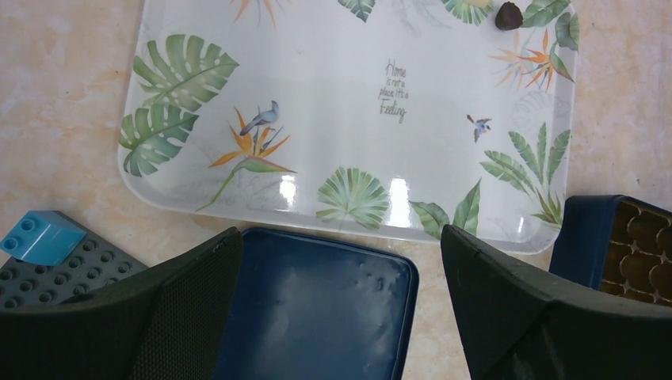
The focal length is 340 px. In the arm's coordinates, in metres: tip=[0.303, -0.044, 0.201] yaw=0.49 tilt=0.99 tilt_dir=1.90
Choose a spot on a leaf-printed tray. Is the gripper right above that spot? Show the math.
Leaf-printed tray: at (364, 116)
Spot straight below the gripper: (297, 229)
Offset right in the image ≈ 0.065 m
Offset up in the image ≈ 0.111 m
Image right, in the arm's axes = (cos(yaw), sin(yaw)) = (cos(0.49), sin(0.49)) = (0.882, 0.471)
Image up, in the arm's axes = (-sin(yaw), cos(yaw)) = (-0.471, 0.882)
Move = offset right × image right + offset up × image up = 0.065 × (0.882, 0.471) + 0.111 × (-0.471, 0.882) = (0.005, 0.129) m
Goal = tip + move = (0.303, -0.044) + (0.005, 0.129) = (0.308, 0.085) m
Distance to move = √(0.005² + 0.129²) = 0.129 m
Lined up (within 0.02 m)? 0.129 ≥ 0.02, so no
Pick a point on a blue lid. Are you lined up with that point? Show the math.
Blue lid: at (320, 317)
Spot straight below the gripper: (297, 229)
Offset right in the image ≈ 0.025 m
Offset up in the image ≈ -0.085 m
Image right, in the arm's axes = (cos(yaw), sin(yaw)) = (cos(0.49), sin(0.49)) = (0.882, 0.471)
Image up, in the arm's axes = (-sin(yaw), cos(yaw)) = (-0.471, 0.882)
Move = offset right × image right + offset up × image up = 0.025 × (0.882, 0.471) + (-0.085) × (-0.471, 0.882) = (0.062, -0.063) m
Goal = tip + move = (0.303, -0.044) + (0.062, -0.063) = (0.365, -0.107) m
Distance to move = √(0.062² + (-0.063)²) = 0.088 m
Lined up (within 0.02 m)? 0.088 ≥ 0.02, so no
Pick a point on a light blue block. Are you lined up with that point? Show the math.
Light blue block: at (43, 237)
Spot straight below the gripper: (297, 229)
Offset right in the image ≈ -0.188 m
Offset up in the image ≈ -0.006 m
Image right, in the arm's axes = (cos(yaw), sin(yaw)) = (cos(0.49), sin(0.49)) = (0.882, 0.471)
Image up, in the arm's axes = (-sin(yaw), cos(yaw)) = (-0.471, 0.882)
Move = offset right × image right + offset up × image up = -0.188 × (0.882, 0.471) + (-0.006) × (-0.471, 0.882) = (-0.163, -0.094) m
Goal = tip + move = (0.303, -0.044) + (-0.163, -0.094) = (0.140, -0.138) m
Distance to move = √((-0.163)² + (-0.094)²) = 0.188 m
Lined up (within 0.02 m)? 0.188 ≥ 0.02, so no
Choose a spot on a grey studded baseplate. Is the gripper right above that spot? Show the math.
Grey studded baseplate: at (97, 265)
Spot straight below the gripper: (297, 229)
Offset right in the image ≈ -0.165 m
Offset up in the image ≈ -0.030 m
Image right, in the arm's axes = (cos(yaw), sin(yaw)) = (cos(0.49), sin(0.49)) = (0.882, 0.471)
Image up, in the arm's axes = (-sin(yaw), cos(yaw)) = (-0.471, 0.882)
Move = offset right × image right + offset up × image up = -0.165 × (0.882, 0.471) + (-0.030) × (-0.471, 0.882) = (-0.131, -0.104) m
Goal = tip + move = (0.303, -0.044) + (-0.131, -0.104) = (0.172, -0.148) m
Distance to move = √((-0.131)² + (-0.104)²) = 0.167 m
Lined up (within 0.02 m)? 0.167 ≥ 0.02, so no
